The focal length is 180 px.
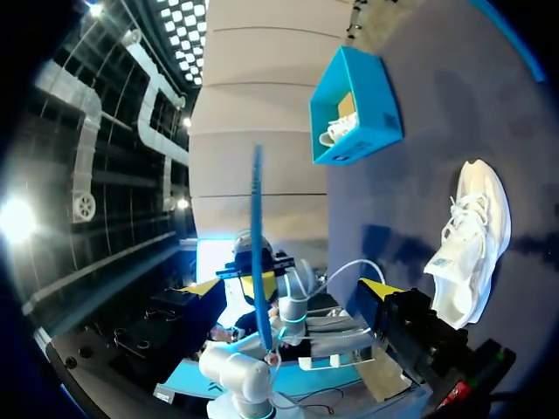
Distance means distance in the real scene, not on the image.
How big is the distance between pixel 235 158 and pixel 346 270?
1496mm

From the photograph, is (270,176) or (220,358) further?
(270,176)

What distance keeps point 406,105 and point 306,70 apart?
1.964 meters

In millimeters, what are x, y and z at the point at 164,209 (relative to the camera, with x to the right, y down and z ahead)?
(-4252, -160, 5075)

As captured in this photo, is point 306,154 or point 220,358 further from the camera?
point 306,154

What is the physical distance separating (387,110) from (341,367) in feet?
8.964

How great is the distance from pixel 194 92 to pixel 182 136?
1632 mm

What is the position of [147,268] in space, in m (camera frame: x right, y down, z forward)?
(-4.312, 1.600, 4.044)

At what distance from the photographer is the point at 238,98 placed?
5.485 feet

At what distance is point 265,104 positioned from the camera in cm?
170.4

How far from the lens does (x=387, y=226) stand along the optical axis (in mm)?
484

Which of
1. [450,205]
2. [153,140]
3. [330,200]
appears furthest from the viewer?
[153,140]

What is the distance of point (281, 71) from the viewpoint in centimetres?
167.1

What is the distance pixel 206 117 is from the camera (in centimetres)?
157.5

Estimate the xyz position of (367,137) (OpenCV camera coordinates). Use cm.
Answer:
(19.2, -19.7, 41.1)

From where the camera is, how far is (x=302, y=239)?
215.2 cm

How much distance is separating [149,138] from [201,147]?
4.067m

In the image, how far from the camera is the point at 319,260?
90.08 inches

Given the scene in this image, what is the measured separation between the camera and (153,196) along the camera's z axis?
14.537 feet

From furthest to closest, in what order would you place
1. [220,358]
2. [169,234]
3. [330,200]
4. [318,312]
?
1. [169,234]
2. [318,312]
3. [330,200]
4. [220,358]

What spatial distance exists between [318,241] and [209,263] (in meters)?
1.281

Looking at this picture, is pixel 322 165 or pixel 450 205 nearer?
pixel 450 205

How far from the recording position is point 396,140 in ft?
1.336
